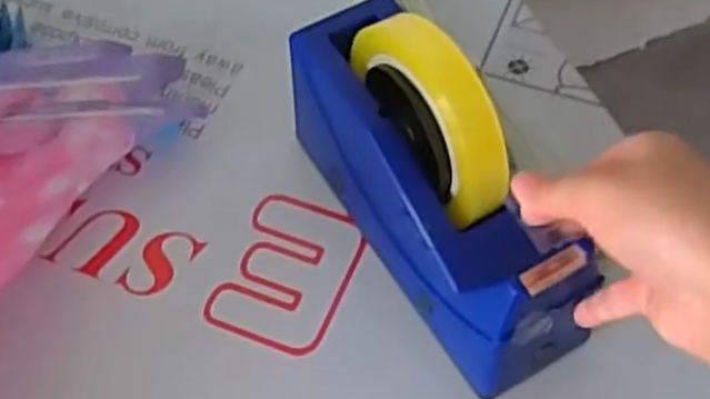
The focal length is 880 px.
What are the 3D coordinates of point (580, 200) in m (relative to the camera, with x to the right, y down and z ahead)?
(0.087, 0.000, 0.340)

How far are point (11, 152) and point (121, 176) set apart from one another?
6.4cm

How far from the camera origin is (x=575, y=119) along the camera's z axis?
1.823ft

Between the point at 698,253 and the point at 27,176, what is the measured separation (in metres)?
0.368

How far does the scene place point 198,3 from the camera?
63.0 centimetres

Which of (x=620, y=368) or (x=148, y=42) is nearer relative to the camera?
(x=620, y=368)

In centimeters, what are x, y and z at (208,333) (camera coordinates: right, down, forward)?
(-8.1, 7.4, 49.0)

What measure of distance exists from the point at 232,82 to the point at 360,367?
0.711 feet

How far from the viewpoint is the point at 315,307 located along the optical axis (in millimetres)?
489

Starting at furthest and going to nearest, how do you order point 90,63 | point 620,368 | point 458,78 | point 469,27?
point 469,27 > point 90,63 > point 620,368 > point 458,78

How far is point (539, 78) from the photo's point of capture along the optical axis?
1.909ft

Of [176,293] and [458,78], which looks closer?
[458,78]

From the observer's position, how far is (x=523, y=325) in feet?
1.333

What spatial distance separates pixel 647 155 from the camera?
0.332 m

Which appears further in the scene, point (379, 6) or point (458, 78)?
point (379, 6)

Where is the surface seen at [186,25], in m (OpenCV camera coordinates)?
(-0.118, -0.122, 0.618)

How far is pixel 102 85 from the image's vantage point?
0.544 m

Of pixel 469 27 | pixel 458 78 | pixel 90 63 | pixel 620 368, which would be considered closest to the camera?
pixel 458 78

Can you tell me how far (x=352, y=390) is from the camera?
473 mm

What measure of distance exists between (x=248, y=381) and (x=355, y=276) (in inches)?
3.23

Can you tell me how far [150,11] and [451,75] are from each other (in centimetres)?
29.9

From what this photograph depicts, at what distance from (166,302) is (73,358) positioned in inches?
2.23

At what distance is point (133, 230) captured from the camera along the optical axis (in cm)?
52.0
